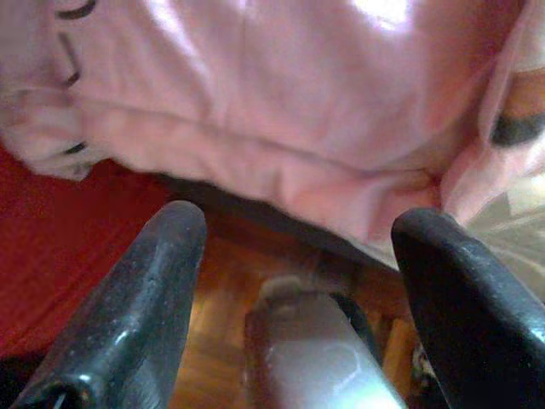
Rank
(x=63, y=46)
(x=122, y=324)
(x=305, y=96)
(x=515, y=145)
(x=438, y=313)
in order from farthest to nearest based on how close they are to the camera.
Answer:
(x=63, y=46), (x=305, y=96), (x=515, y=145), (x=438, y=313), (x=122, y=324)

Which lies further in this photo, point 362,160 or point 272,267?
point 272,267

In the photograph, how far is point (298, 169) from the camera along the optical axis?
7.09 inches

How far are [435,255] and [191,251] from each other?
56 millimetres

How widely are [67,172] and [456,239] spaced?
1.011 ft

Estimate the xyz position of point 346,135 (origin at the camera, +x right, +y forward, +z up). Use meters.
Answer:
(0.034, 0.161, 0.031)

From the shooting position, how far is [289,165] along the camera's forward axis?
181 mm

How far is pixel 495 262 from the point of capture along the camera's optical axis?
68mm

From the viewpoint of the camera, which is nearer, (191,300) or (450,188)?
(191,300)

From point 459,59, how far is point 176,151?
14.5cm

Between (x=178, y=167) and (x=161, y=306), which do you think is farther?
(x=178, y=167)

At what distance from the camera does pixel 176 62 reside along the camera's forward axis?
16.6 centimetres

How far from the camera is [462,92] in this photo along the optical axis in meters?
0.121

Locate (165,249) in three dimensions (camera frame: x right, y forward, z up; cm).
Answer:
(-2.2, 7.0, -0.9)

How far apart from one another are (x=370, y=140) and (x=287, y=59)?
0.170ft

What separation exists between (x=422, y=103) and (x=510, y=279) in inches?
3.54

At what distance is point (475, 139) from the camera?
12.5cm

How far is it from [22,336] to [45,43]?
1.120ft

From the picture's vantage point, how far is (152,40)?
164 millimetres

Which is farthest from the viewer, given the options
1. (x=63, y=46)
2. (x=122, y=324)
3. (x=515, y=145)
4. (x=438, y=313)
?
(x=63, y=46)

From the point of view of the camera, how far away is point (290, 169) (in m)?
0.182

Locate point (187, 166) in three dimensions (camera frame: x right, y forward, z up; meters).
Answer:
(-0.050, 0.202, 0.021)

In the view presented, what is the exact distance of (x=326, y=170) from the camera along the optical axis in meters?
0.176
